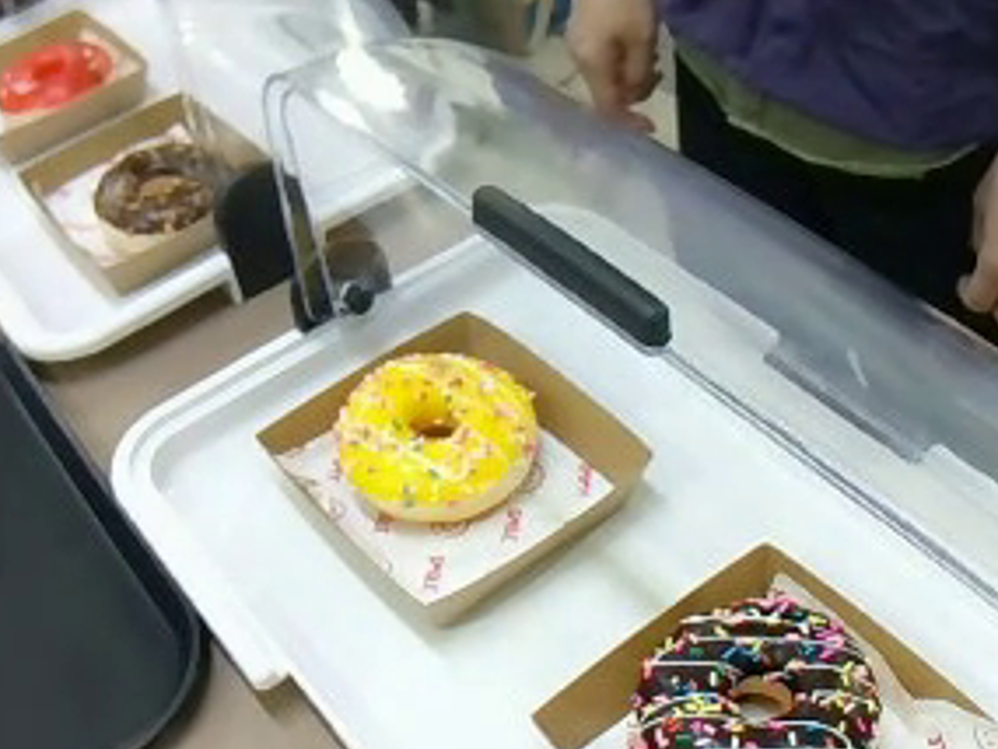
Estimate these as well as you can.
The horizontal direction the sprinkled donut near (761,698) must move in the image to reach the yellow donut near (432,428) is left.
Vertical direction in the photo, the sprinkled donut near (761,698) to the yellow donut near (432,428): up.
